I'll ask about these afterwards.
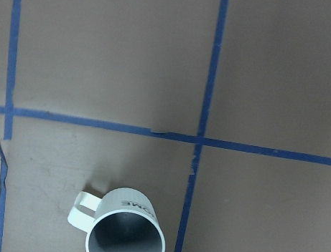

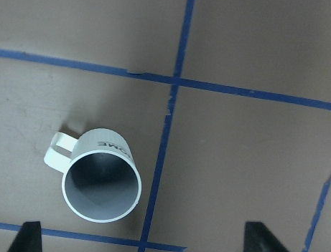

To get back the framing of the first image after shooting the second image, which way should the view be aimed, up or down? up
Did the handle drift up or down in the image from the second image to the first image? down
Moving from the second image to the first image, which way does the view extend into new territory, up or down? up
